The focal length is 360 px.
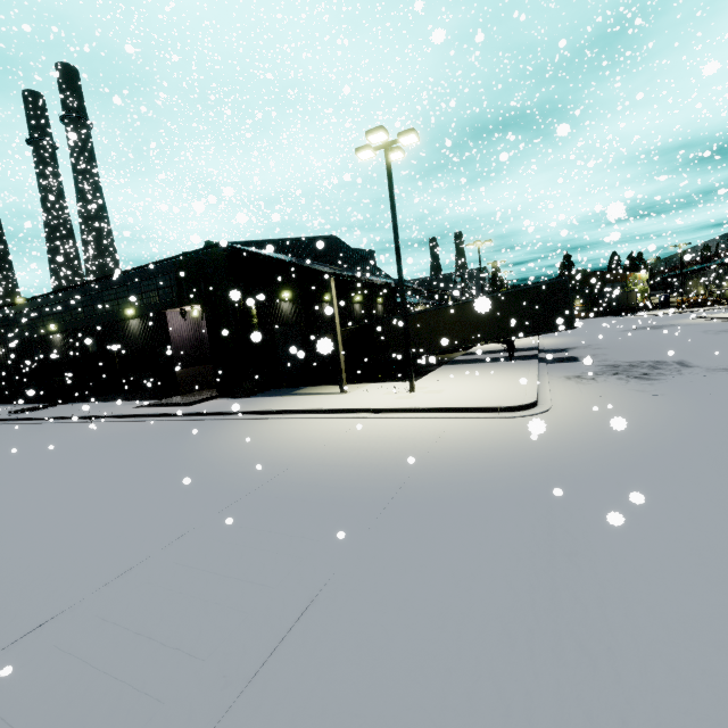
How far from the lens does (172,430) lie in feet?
47.1

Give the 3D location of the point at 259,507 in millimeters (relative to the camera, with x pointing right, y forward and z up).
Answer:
(-1941, 6789, -2684)

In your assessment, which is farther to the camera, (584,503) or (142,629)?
(584,503)

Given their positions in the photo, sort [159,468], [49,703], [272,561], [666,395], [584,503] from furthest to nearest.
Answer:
1. [666,395]
2. [159,468]
3. [584,503]
4. [272,561]
5. [49,703]

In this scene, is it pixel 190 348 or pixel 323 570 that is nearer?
pixel 323 570

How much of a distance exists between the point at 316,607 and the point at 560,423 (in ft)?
26.3

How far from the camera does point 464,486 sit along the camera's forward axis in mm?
6656

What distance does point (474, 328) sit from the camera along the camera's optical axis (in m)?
21.5

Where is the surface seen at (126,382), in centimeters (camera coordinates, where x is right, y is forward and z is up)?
(-1535, 2356, -121)

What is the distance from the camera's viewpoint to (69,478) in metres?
9.86

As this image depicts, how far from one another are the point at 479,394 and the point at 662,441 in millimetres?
5935

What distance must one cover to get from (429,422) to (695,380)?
957 cm

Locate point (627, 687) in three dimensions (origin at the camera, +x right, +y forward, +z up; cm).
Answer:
(208, 288, -256)

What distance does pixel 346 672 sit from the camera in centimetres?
328

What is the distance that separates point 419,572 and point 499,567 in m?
0.98

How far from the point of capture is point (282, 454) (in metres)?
9.74

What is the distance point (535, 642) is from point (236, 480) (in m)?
6.65

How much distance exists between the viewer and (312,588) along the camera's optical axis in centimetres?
443

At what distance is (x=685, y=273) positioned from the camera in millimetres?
69062

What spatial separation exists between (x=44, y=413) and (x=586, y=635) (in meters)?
28.6

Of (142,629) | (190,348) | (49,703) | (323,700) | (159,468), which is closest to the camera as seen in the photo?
(323,700)

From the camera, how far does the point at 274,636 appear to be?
3.78 m

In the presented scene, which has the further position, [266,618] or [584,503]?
[584,503]
